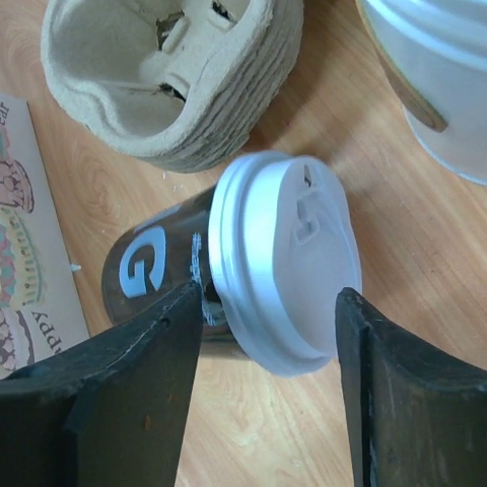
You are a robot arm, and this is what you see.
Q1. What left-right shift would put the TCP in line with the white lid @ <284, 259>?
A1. right by 0.6 cm

